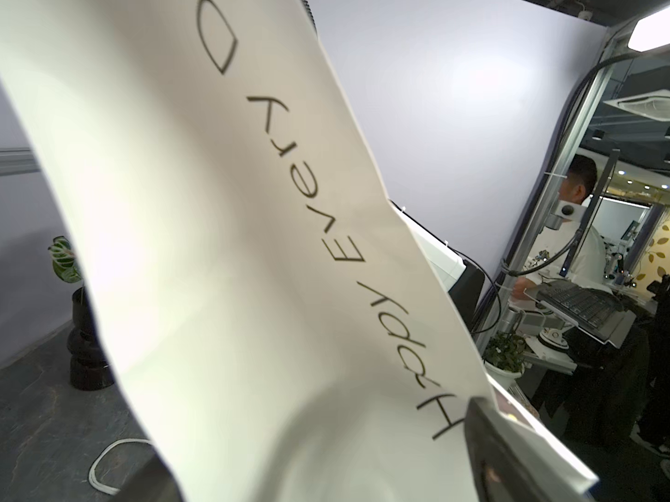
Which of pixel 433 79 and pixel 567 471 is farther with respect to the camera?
pixel 433 79

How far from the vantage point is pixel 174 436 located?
7.4 centimetres

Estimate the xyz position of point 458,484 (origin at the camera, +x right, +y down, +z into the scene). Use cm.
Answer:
(3.7, 6.6, 9.6)

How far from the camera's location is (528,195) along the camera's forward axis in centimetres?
73.5

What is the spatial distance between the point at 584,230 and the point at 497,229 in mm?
190

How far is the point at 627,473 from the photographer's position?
177.9cm

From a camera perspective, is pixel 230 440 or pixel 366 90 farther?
pixel 366 90

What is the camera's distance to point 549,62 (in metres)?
0.652

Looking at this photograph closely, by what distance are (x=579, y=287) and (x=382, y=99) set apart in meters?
0.718

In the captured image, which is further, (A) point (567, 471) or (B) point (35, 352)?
(B) point (35, 352)

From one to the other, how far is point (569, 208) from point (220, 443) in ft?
2.780

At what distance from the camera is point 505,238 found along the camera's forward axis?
76.5cm

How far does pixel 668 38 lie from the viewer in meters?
0.480

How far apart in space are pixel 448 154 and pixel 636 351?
168.3cm

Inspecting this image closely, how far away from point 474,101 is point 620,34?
279mm

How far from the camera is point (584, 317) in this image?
2.180 ft

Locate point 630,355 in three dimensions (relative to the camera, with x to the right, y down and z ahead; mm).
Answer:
(1519, 499, 1589)

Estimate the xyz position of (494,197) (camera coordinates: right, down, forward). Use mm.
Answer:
(385, -123, 739)

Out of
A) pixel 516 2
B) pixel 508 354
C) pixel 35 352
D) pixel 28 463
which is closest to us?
pixel 28 463

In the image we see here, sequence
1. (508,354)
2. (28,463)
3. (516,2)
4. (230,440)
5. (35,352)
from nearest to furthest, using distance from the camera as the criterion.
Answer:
(230,440) < (28,463) < (516,2) < (35,352) < (508,354)

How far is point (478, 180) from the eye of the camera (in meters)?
0.731

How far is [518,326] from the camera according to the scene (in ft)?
2.734

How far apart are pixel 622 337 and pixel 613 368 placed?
1356mm
